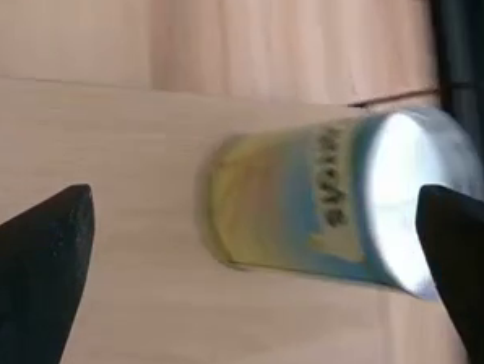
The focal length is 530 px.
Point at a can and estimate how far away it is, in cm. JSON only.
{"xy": [312, 186], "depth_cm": 18.8}
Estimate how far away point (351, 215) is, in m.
0.173
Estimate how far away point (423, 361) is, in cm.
39.0
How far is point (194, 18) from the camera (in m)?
0.316
